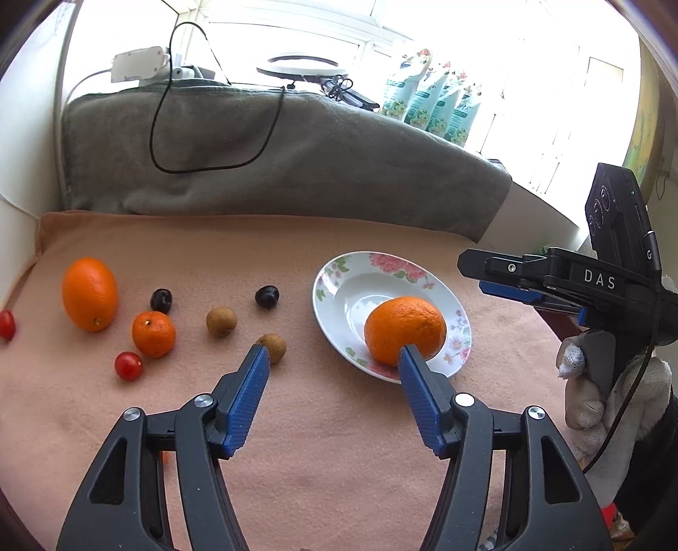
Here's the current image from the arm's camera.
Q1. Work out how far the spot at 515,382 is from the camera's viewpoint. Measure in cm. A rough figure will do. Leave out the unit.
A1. 25

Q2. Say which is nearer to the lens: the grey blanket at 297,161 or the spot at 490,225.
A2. grey blanket at 297,161

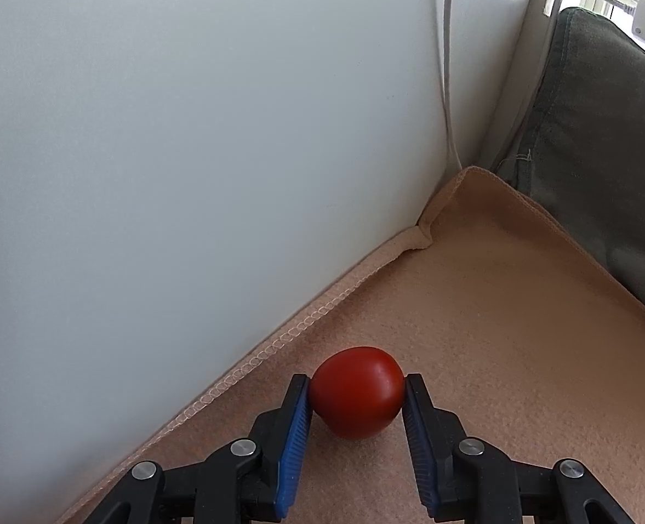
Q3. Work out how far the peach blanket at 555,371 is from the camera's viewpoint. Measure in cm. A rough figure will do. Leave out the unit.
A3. 14

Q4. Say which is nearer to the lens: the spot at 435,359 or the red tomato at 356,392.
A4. red tomato at 356,392

